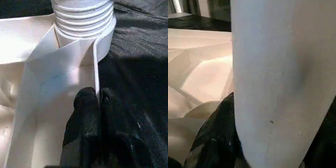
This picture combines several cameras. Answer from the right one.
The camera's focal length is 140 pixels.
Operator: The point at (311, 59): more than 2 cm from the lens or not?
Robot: Yes.
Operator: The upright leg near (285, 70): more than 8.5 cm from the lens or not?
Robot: No.
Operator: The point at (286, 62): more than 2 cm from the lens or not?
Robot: Yes.
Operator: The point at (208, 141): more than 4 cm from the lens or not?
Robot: Yes.
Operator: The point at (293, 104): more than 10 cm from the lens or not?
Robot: No.
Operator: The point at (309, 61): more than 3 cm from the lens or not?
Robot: Yes.
